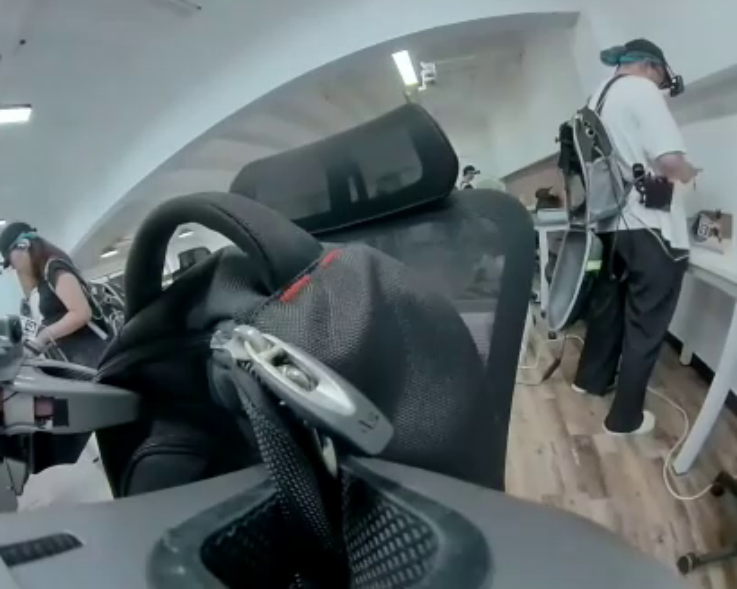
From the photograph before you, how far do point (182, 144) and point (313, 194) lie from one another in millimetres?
2693

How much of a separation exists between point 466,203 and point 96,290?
1.541 meters

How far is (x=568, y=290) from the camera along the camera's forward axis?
3.263 feet

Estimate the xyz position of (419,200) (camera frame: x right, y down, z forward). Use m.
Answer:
(0.073, -0.132, 0.378)

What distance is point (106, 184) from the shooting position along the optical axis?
2559mm

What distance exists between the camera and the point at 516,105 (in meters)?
3.317

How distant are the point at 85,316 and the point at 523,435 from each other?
2066 mm

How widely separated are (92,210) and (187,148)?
2.487m

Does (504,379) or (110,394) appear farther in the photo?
(504,379)

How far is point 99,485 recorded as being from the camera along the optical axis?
0.903m

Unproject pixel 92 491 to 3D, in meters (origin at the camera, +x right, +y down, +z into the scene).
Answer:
(-1.632, 1.164, 0.855)

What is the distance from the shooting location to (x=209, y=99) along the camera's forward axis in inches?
74.13

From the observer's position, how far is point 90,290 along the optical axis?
891mm

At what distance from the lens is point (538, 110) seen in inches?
108.27

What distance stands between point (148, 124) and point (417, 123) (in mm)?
3341

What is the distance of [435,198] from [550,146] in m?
3.458

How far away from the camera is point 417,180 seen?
0.367 metres

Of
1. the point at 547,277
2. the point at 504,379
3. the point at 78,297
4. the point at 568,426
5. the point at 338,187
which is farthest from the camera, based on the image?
the point at 547,277

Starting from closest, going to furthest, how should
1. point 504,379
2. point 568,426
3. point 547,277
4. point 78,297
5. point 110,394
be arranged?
point 110,394
point 504,379
point 78,297
point 568,426
point 547,277

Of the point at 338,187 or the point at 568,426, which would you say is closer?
the point at 338,187

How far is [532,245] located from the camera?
13.50 inches

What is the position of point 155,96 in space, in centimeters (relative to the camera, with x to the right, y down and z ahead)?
(-205.9, -213.9, 196.2)

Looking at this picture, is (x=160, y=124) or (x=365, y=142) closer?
(x=365, y=142)
